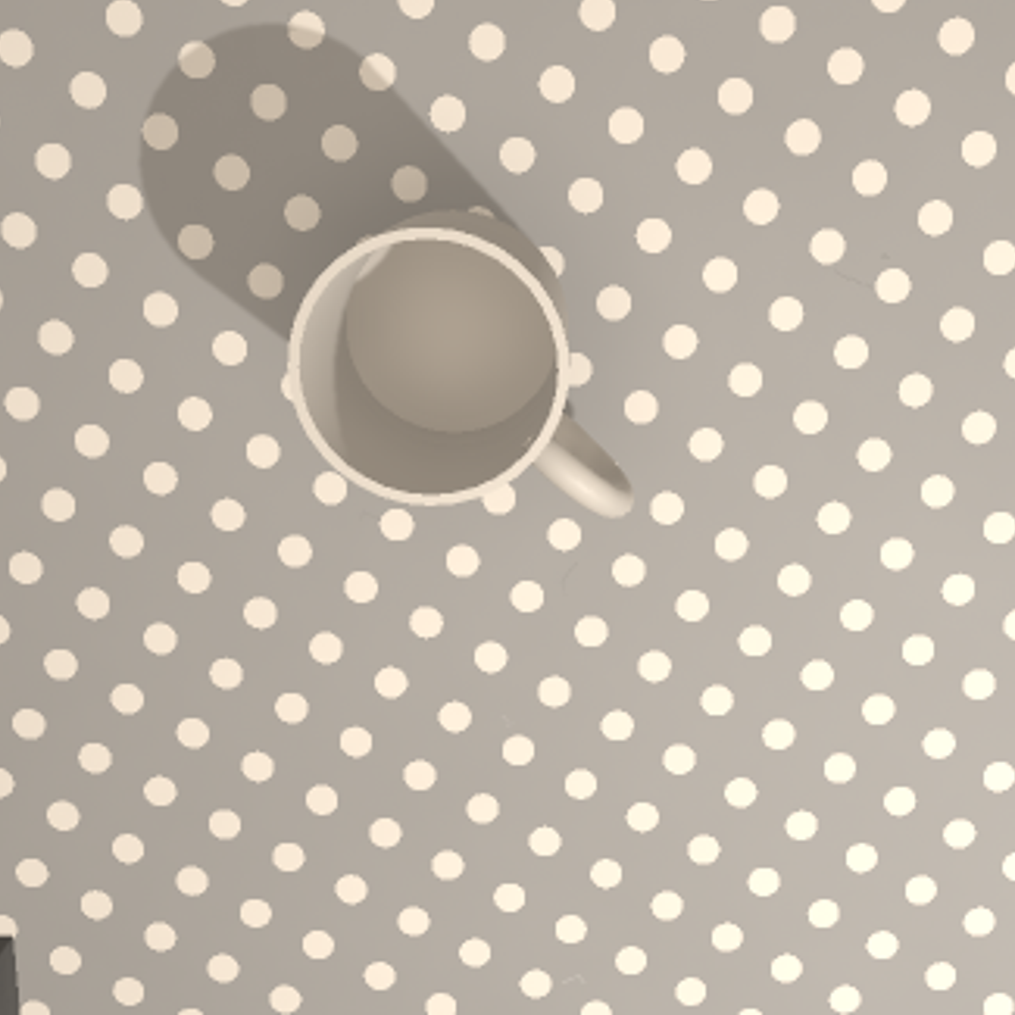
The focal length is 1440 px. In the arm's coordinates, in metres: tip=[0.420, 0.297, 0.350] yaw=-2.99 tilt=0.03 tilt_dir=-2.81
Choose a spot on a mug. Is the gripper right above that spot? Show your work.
Mug: at (445, 366)
Going straight down, the gripper lands at: (602, 314)
Offset right in the picture ~ -0.052 m
Offset up in the picture ~ -0.016 m
Picture right, in the arm's axes = (cos(yaw), sin(yaw)) = (cos(-2.99), sin(-2.99)) = (-0.989, -0.151)
Picture up, in the arm's axes = (-sin(yaw), cos(yaw)) = (0.151, -0.989)
Move = offset right * picture right + offset up * picture up = -0.052 * (-0.989, -0.151) + (-0.016) * (0.151, -0.989) = (0.049, 0.024) m
New position = tip + move = (0.420, 0.297) + (0.049, 0.024) = (0.469, 0.321) m
Length of the move = sqrt(0.049**2 + 0.024**2) = 0.055 m
Lined up (within 0.02 m)? 0.055 >= 0.02, so no
